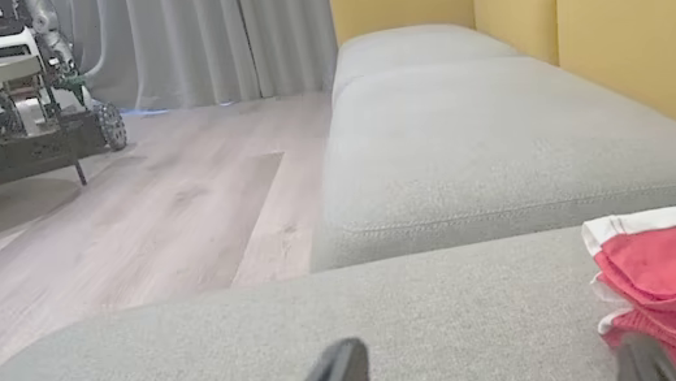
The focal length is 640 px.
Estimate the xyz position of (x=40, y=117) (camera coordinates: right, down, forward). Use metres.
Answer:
(-1.181, -0.283, 2.940)

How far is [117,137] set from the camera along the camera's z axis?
312.3 centimetres

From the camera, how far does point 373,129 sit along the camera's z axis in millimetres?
1058

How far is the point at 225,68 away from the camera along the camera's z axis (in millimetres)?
4050

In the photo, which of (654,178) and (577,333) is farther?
(654,178)

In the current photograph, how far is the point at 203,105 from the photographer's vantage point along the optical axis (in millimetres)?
4038

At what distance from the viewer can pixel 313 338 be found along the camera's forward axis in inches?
16.70

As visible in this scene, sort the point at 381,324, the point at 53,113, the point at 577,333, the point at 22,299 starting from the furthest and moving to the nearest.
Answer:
1. the point at 53,113
2. the point at 22,299
3. the point at 381,324
4. the point at 577,333

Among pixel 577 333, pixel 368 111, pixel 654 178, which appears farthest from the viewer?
pixel 368 111

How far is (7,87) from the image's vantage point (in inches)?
114.62

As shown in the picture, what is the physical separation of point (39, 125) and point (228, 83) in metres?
1.326

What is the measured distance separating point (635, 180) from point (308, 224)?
113.4 centimetres

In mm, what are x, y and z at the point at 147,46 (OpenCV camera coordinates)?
(-1046, -801, 4020)

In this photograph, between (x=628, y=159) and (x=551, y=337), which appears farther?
(x=628, y=159)

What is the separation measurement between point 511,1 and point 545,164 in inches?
58.90

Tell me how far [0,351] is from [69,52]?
1.983 meters

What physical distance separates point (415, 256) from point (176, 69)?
3.727 metres

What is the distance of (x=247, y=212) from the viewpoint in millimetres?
1935

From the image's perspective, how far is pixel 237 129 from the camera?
314.4cm

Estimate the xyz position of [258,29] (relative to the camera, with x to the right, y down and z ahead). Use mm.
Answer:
(-439, -918, 3980)

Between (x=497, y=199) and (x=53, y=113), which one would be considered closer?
(x=497, y=199)

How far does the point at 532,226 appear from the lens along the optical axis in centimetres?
70.4

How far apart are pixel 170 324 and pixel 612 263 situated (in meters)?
0.334
